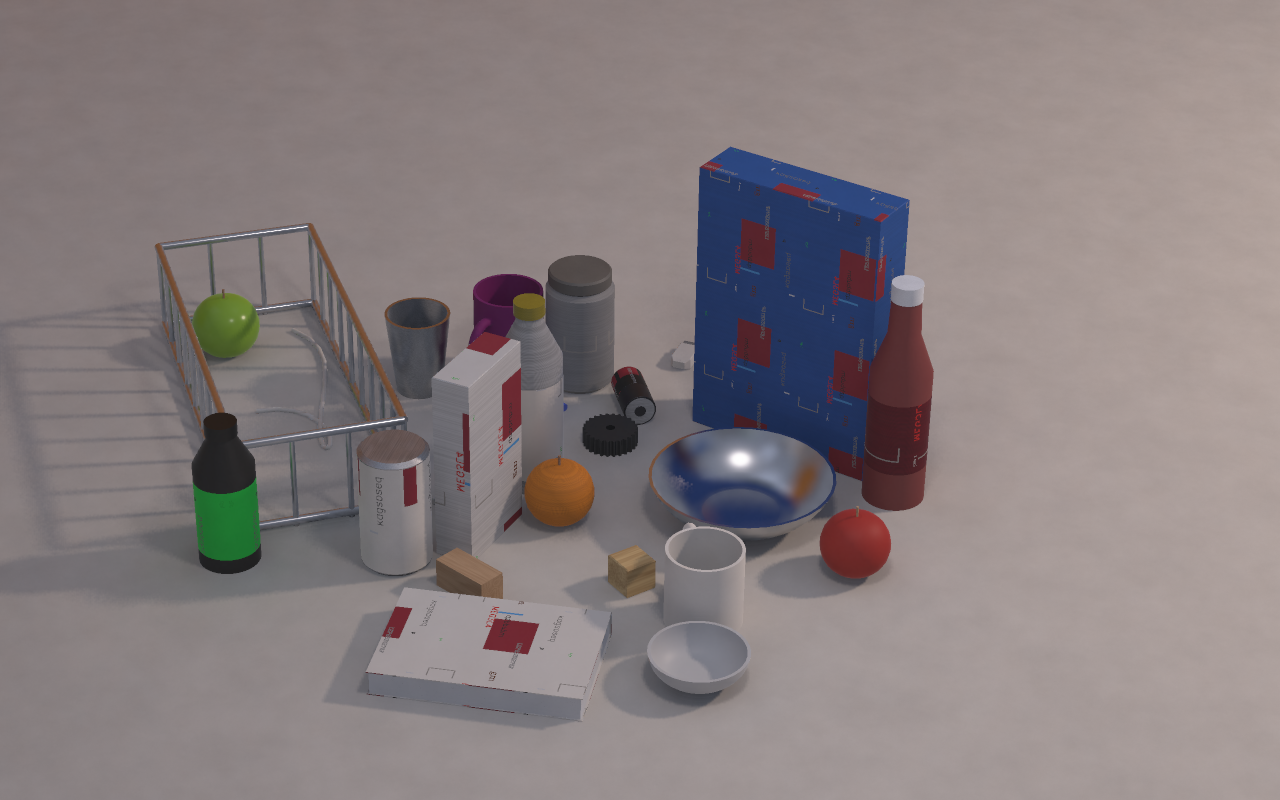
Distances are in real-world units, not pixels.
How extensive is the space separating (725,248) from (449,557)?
0.410m

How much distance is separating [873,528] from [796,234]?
0.292m

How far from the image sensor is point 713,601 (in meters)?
2.396

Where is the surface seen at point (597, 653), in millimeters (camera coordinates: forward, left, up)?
(2361, 37, -219)

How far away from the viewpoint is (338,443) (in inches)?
106.07

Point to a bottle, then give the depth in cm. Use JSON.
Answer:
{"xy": [225, 499], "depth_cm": 245.7}

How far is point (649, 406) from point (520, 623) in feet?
1.292

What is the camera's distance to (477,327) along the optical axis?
272.7cm

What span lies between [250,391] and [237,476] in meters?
0.338

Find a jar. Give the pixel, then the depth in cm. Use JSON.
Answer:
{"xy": [582, 320], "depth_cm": 273.1}

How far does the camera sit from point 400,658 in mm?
2351

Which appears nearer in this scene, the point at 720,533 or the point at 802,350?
the point at 720,533

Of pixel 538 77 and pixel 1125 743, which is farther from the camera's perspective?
pixel 538 77

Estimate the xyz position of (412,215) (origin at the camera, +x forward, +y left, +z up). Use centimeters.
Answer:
(311.7, 26.0, 21.1)

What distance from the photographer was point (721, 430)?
264.5 cm

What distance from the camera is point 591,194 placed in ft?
10.398

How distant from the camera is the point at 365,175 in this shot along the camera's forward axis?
320.3cm

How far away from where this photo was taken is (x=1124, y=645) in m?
2.423

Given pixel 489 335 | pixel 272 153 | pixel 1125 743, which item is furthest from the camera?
pixel 272 153
